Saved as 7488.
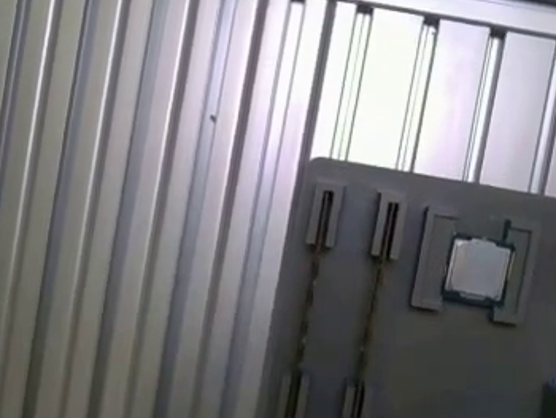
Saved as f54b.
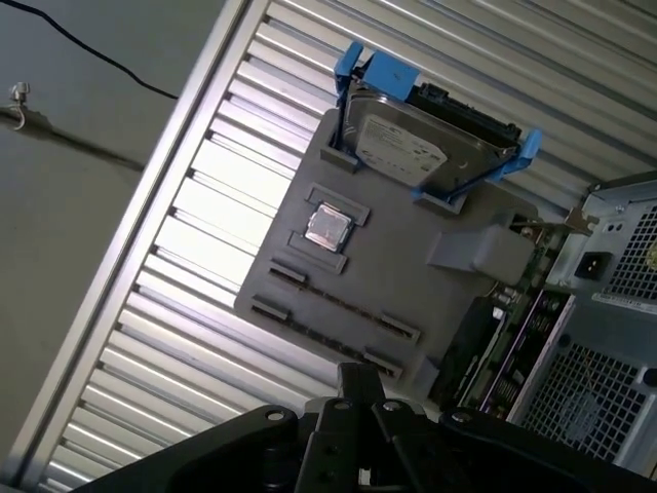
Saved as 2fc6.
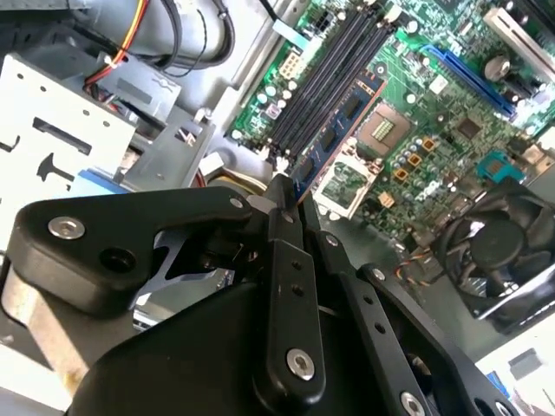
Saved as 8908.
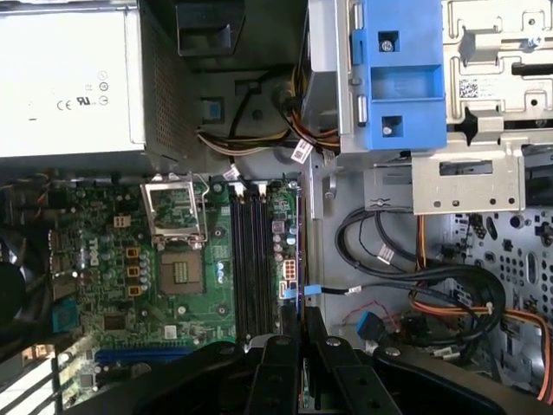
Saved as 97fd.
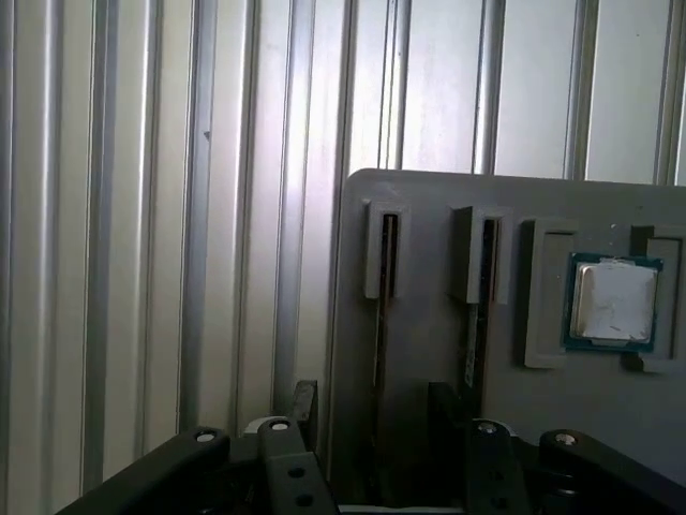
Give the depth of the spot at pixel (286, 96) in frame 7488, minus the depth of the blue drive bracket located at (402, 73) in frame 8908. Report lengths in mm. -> 193 mm
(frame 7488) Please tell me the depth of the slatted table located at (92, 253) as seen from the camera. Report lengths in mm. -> approx. 379 mm
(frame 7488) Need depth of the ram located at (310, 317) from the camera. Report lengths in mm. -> approx. 362 mm
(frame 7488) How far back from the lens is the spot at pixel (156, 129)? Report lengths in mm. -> approx. 377 mm
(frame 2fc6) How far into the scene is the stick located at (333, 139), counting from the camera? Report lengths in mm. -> approx. 139 mm
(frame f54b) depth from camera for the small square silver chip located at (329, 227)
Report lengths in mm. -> approx. 355 mm
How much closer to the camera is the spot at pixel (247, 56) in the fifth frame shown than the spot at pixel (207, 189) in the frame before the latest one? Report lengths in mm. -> 134 mm
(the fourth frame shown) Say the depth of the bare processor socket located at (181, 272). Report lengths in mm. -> approx. 330 mm
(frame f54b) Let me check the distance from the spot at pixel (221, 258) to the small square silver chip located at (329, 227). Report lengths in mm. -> approx. 105 mm
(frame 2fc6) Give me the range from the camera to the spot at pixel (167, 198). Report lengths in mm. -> approx. 94 mm
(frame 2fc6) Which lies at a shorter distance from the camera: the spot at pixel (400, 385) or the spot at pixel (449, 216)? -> the spot at pixel (400, 385)
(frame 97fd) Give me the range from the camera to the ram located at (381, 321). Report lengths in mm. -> approx. 167 mm
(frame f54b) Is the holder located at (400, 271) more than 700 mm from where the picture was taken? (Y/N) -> N
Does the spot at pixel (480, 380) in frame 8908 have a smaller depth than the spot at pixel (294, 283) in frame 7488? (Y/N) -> Y
